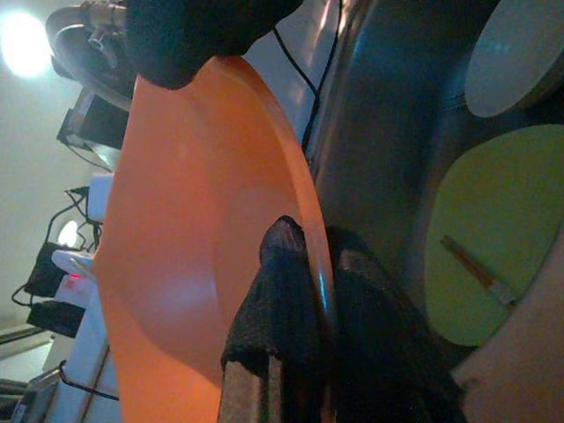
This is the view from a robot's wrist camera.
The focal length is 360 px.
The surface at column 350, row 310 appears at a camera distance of 0.06 m.
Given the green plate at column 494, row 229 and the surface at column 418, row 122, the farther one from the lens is the surface at column 418, row 122.
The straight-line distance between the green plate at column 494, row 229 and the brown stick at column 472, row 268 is 0.05 m.
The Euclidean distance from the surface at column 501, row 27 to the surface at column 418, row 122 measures 0.15 m.
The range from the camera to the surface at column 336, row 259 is 0.07 m.
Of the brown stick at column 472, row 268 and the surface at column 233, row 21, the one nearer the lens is the surface at column 233, row 21.
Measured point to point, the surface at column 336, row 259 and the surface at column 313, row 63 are 0.63 m apart.
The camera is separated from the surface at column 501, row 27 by 0.41 m.
